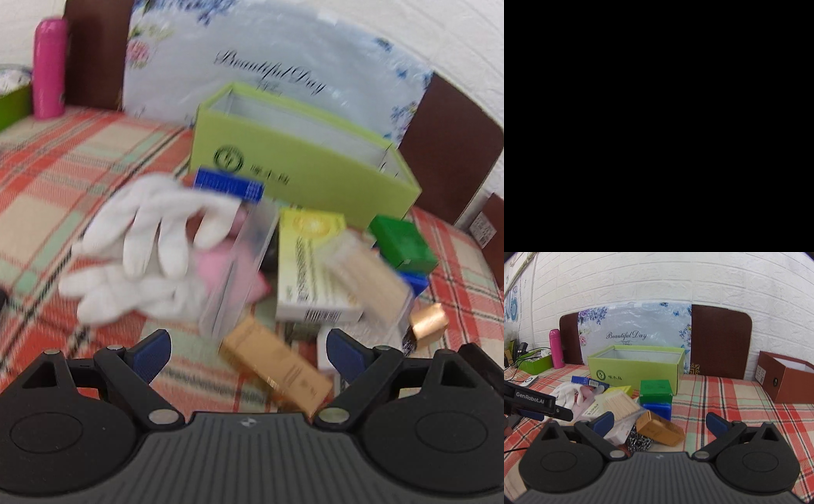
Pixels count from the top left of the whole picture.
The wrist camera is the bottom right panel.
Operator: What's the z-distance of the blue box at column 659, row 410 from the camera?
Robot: Approximately 261 millimetres
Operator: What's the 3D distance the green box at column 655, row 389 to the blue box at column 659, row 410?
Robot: Approximately 39 millimetres
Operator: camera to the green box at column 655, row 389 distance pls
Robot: Approximately 270 millimetres
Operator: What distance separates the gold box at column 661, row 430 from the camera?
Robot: Approximately 208 millimetres
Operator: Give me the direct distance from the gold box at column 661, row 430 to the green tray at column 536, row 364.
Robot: Approximately 674 millimetres
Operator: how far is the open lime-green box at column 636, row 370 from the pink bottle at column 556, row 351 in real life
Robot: Approximately 497 millimetres
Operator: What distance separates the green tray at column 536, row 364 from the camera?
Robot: Approximately 499 millimetres
